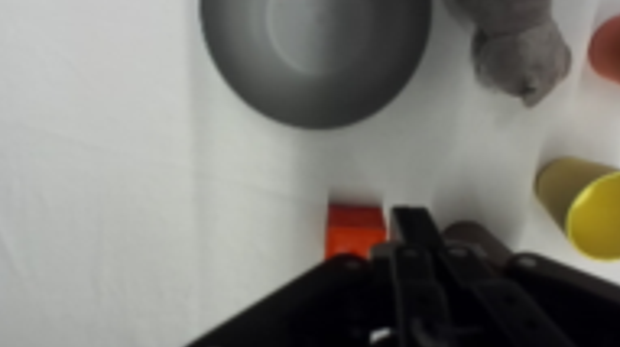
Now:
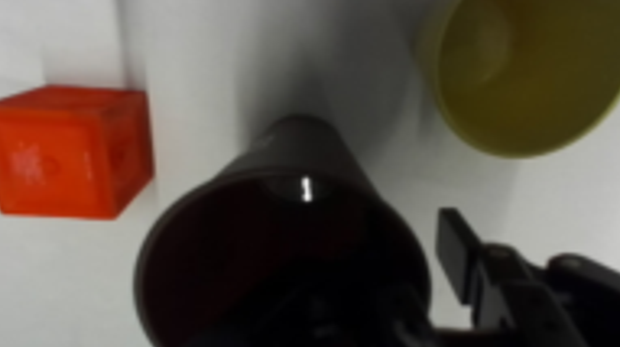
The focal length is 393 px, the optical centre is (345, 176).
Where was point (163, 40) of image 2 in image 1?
[396, 182]
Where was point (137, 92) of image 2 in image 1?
[378, 208]
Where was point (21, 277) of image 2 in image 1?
hidden
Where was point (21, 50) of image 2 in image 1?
[320, 186]
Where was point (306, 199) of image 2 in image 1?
hidden
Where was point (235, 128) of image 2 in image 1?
hidden
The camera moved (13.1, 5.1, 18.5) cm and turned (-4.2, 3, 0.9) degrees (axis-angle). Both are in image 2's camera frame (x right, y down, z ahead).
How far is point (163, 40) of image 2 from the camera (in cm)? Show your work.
Same point in image 1: (396, 182)
Lens distortion: small
With the camera's turn undone = (396, 182) rotated by (4.2, -3, -0.9) degrees = (375, 153)
Shift in x = 375 - 163 = 212 px
Pixels from centre = 375 - 345 = 30 px
Depth = (focal length · move right - pixels from centre · move ahead) / shift = (393 · 13.1 - 30 · 18.5) / 212 = (5148.3 - 555) / 212 = 4593.3 / 212 = 21.7 cm
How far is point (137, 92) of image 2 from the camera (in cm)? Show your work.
Same point in image 1: (378, 208)
Lens distortion: small
With the camera's turn undone = (378, 208) rotated by (4.2, -3, -0.9) degrees = (358, 179)
Shift in x = 358 - 137 = 221 px
Pixels from centre = 358 - 345 = 13 px
Depth = (focal length · move right - pixels from centre · move ahead) / shift = (393 · 13.1 - 13 · 18.5) / 221 = (5148.3 - 240.5) / 221 = 4907.8 / 221 = 22.2 cm
